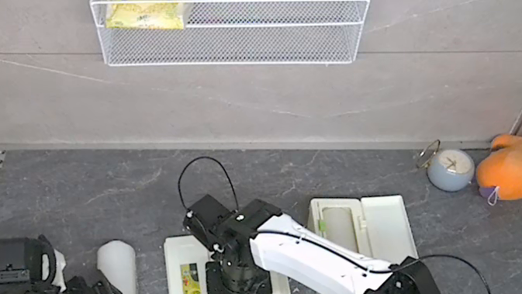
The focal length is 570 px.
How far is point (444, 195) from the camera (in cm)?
114.4
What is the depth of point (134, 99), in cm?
118.4
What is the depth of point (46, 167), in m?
1.205
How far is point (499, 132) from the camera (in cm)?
124.6
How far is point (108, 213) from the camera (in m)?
1.118
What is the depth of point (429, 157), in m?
1.170
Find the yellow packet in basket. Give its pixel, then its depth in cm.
(133, 1), 88.5 cm
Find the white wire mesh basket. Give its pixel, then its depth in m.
(176, 12), 0.884 m
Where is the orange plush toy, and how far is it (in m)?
(514, 165), 1.093 m
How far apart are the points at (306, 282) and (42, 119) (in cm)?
76.5
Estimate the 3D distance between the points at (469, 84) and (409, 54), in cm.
16.7
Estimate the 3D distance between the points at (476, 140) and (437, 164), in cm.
17.6
